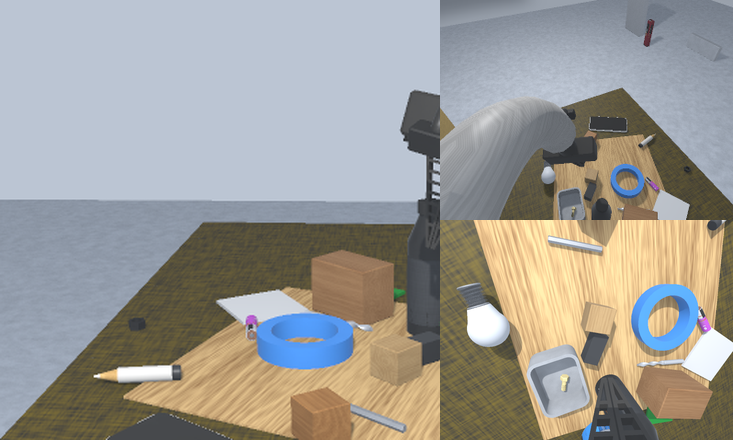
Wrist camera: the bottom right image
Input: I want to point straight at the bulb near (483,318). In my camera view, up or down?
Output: Up
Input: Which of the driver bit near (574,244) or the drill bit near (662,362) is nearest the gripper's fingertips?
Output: The driver bit
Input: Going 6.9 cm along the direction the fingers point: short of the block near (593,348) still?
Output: Yes
